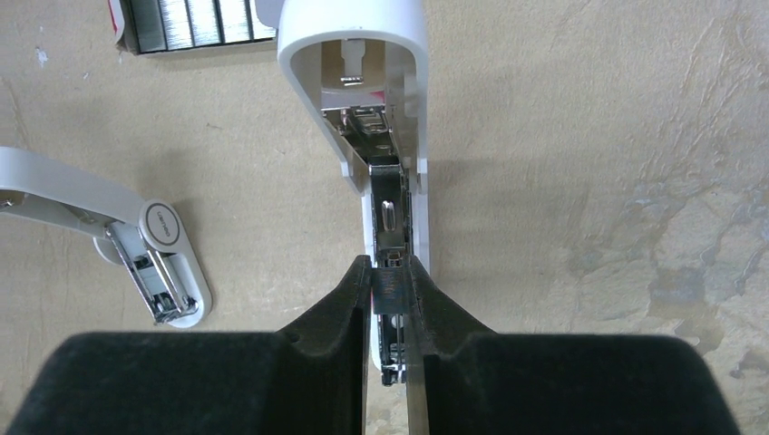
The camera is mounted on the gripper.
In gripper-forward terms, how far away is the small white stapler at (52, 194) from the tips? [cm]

1.3 cm

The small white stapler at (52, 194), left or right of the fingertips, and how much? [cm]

11.9 cm to the left

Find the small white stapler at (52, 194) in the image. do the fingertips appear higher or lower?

lower

